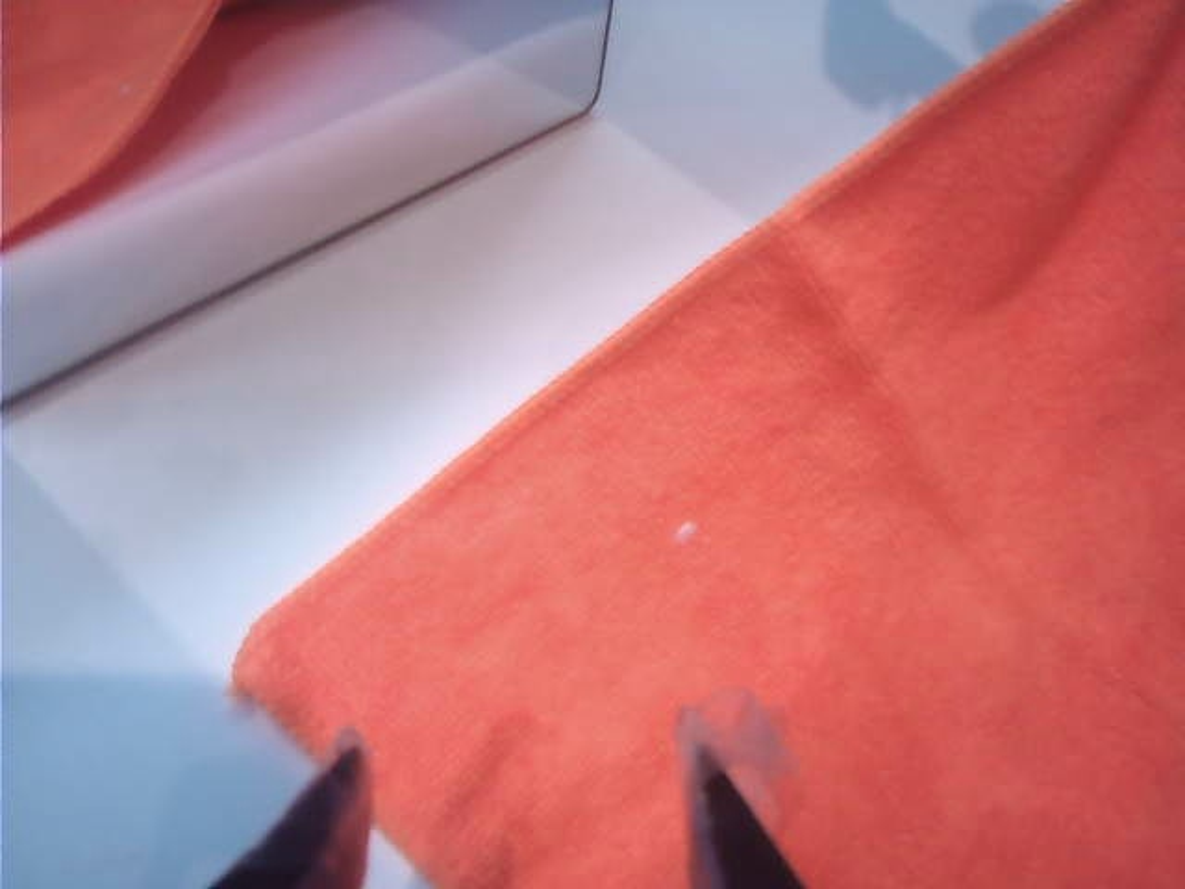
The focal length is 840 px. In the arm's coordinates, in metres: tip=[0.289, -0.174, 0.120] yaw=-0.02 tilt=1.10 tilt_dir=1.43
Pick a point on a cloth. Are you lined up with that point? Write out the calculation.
Cloth: at (861, 486)
Where the gripper would land, going straight down: (443, 873)
Offset right in the picture ≈ 0.102 m
Offset up in the picture ≈ 0.100 m
Picture right, in the arm's axes = (cos(yaw), sin(yaw)) = (cos(-0.02), sin(-0.02)) = (1.000, -0.020)
Picture up, in the arm's axes = (-sin(yaw), cos(yaw)) = (0.020, 1.000)
Move = offset right × picture right + offset up × picture up = 0.102 × (1.000, -0.020) + 0.100 × (0.020, 1.000) = (0.104, 0.098) m
Target = tip + move = (0.289, -0.174) + (0.104, 0.098) = (0.393, -0.076) m
Length of the move = √(0.104² + 0.098²) = 0.143 m
Lined up (within 0.02 m)? 0.143 ≥ 0.02, so no
